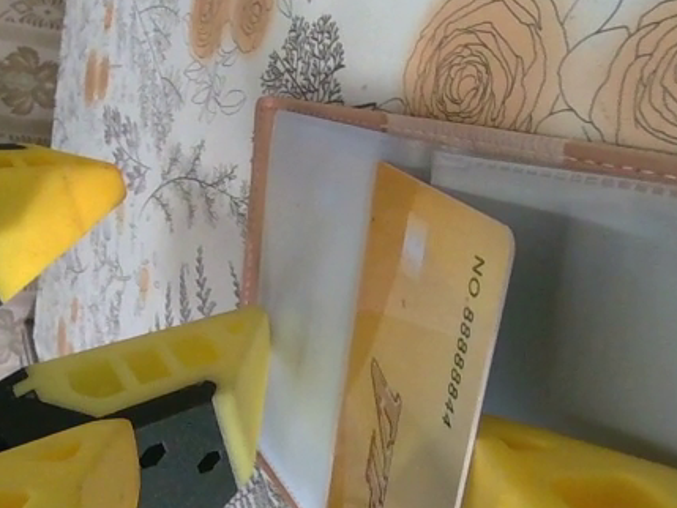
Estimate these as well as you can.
The estimated depth of the card at pixel column 415, row 355 from the camera is 10.3 cm.
The camera is separated from the point at column 370, row 464 by 11.5 cm.
The camera is separated from the point at column 556, row 54 by 10.3 cm.
A string stretched from the card at pixel column 415, row 355 to the point at column 239, row 232 would measure 11.3 cm.
In this photo, of the point at column 534, row 431 and the point at column 44, row 306, the more distant one is the point at column 44, row 306.
The point at column 196, row 120 and the point at column 280, row 175 differ in depth, and the closer of them is the point at column 280, row 175.
The camera depth at the point at column 239, row 232 is 20.3 cm.
